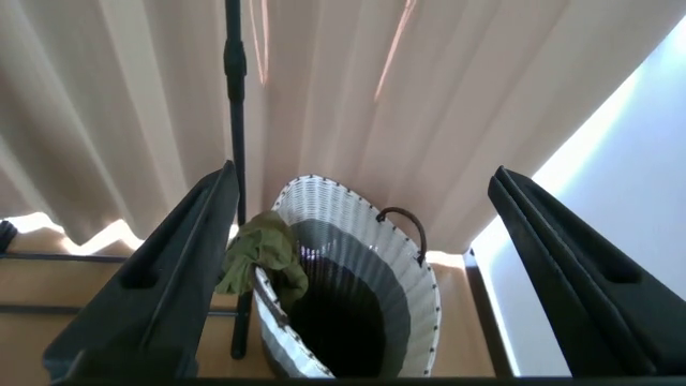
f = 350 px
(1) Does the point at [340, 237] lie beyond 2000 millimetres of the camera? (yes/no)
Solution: No.
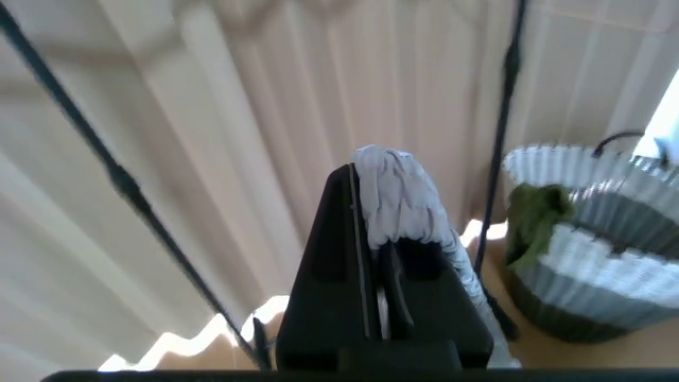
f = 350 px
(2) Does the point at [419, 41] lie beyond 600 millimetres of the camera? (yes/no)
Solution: Yes.
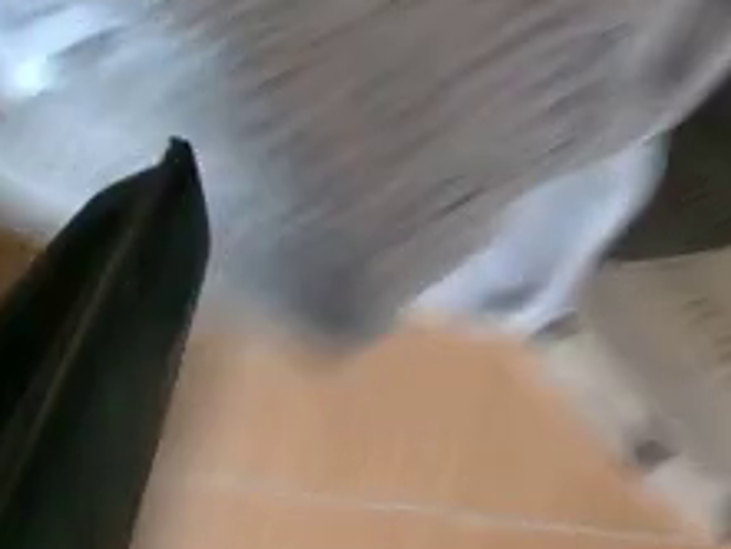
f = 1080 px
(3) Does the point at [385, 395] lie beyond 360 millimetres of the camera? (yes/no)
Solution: Yes.
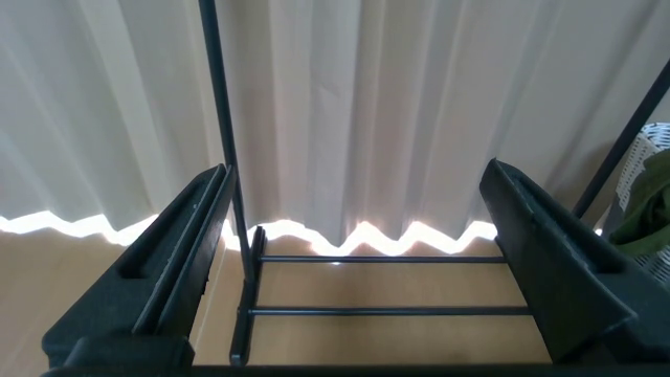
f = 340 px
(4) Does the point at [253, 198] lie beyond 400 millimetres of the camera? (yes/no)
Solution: Yes.
